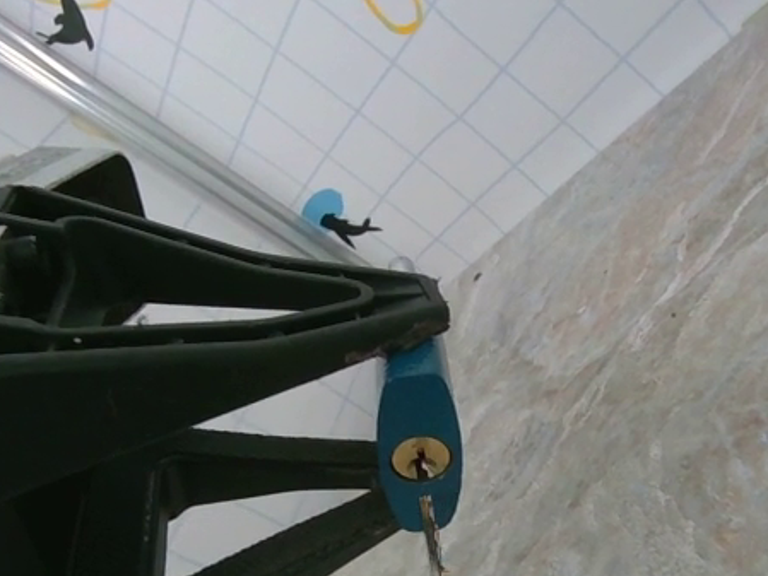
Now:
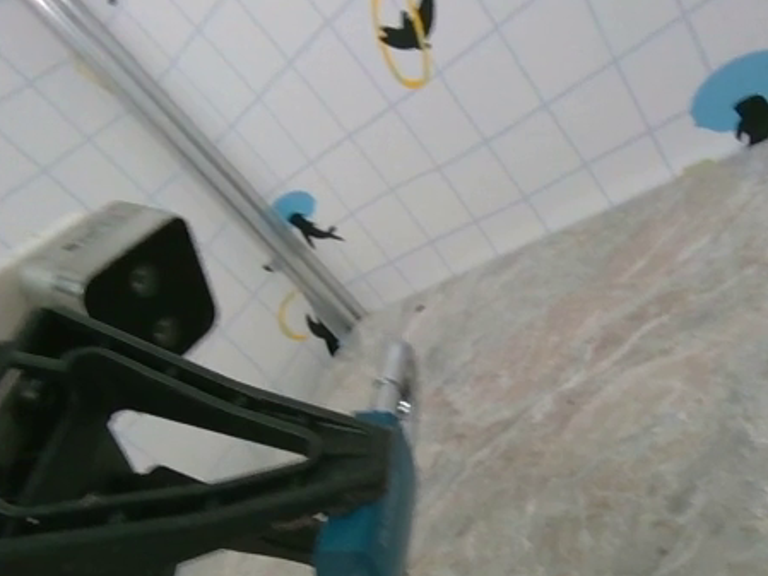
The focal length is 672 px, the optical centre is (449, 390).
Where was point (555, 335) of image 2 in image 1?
[634, 249]
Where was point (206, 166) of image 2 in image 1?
[224, 190]
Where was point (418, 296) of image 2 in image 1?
[473, 266]
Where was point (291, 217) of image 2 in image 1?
[323, 221]
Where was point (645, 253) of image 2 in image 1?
[721, 123]
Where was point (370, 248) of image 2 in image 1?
[411, 230]
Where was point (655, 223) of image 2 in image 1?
[724, 87]
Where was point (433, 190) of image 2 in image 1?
[460, 144]
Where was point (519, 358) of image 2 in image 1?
[597, 287]
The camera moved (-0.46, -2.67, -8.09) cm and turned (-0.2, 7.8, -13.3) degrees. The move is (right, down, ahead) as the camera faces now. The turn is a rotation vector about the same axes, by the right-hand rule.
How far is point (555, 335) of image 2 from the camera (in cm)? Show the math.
In image 1: (634, 249)
Lens distortion: small
Corrected for the turn = (634, 249) rotated by (0.2, -7.8, 13.3) degrees = (566, 285)
Shift in y = 285 - 335 = -50 px
Pixels from centre = 285 - 390 = -105 px
Depth = (focal length × move down - pixels from centre × move ahead) / shift = (672 × (-2.67) - (-105) × (-8.09)) / (-50) = (-1794.24 - 849.45) / (-50) = -2643.69 / (-50) = 52.9 cm
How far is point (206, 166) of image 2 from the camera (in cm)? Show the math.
In image 1: (224, 190)
Lens distortion: small
Corrected for the turn = (224, 190) rotated by (0.2, -7.8, 13.3) degrees = (174, 117)
Shift in y = 117 - 166 = -49 px
Pixels from centre = 117 - 390 = -273 px
Depth = (focal length × move down - pixels from centre × move ahead) / shift = (672 × (-2.67) - (-273) × (-8.09)) / (-49) = (-1794.24 - 2208.57) / (-49) = -4002.81 / (-49) = 81.7 cm
